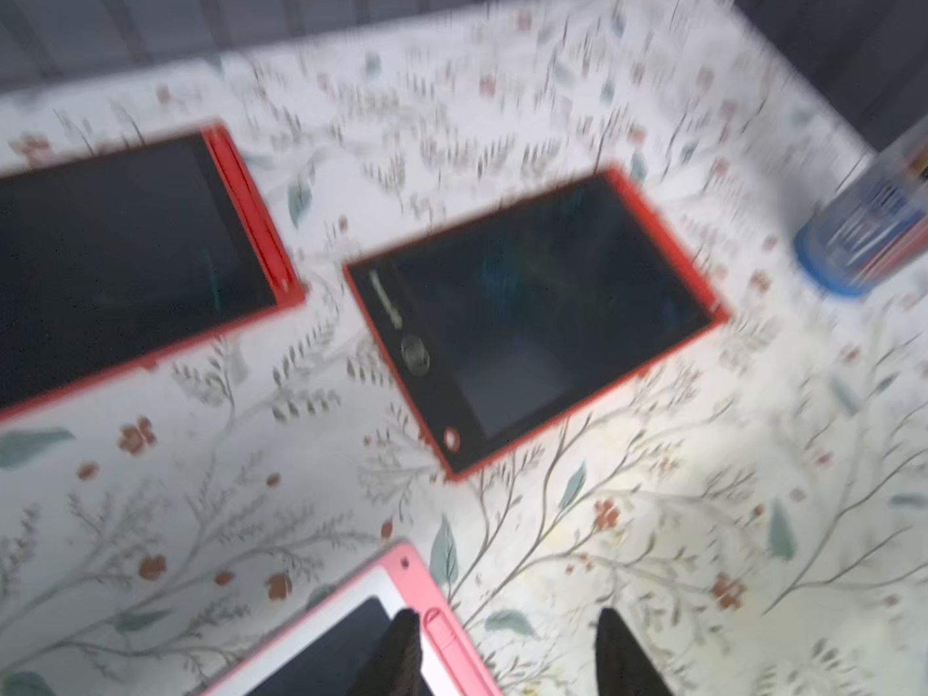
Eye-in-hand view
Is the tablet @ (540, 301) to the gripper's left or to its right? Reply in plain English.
For the tablet @ (540, 301), it's right.
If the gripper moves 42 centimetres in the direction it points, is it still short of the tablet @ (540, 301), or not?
No
